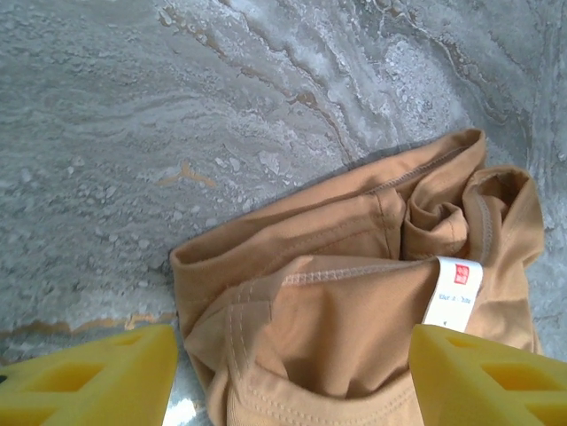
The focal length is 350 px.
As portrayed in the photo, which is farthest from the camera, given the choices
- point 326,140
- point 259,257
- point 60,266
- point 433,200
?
point 433,200

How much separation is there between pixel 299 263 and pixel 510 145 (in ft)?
0.689

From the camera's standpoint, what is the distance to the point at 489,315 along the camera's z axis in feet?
0.580

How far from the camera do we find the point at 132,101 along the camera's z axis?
0.113 metres

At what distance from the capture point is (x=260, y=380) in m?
0.110

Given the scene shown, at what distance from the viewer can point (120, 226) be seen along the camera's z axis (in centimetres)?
11.2

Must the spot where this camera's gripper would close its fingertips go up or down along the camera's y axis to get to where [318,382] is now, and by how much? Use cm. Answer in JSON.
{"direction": "down", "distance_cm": 2.6}

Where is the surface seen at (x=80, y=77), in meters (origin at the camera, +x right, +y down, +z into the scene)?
(-0.063, -0.041, 0.105)

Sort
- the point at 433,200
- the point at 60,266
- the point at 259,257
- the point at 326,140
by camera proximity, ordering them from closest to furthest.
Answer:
the point at 60,266 → the point at 259,257 → the point at 326,140 → the point at 433,200

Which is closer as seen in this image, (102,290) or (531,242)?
(102,290)

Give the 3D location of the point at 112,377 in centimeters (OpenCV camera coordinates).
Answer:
(-3.3, 3.1, 6.5)

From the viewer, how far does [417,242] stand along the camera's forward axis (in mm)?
157

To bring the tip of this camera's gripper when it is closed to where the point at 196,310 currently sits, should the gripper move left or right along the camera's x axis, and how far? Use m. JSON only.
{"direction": "left", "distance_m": 0.032}

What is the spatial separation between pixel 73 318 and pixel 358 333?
94 mm

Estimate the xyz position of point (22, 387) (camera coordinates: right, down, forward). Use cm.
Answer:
(-4.8, 3.1, 6.2)

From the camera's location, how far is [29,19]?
98mm

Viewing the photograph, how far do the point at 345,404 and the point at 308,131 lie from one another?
0.108 m

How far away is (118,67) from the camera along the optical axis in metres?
0.111

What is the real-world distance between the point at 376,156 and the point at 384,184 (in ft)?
0.048

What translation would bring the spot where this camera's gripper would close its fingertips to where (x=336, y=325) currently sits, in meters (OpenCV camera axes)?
(0.016, 0.005, 0.032)

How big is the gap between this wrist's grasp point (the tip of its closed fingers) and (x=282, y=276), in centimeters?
2.9

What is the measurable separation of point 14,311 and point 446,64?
23.5 cm

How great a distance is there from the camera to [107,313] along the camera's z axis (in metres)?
0.110

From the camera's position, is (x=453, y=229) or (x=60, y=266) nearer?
(x=60, y=266)

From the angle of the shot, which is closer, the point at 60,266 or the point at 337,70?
the point at 60,266

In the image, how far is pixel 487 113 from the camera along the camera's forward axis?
231mm

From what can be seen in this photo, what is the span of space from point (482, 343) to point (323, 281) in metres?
0.057
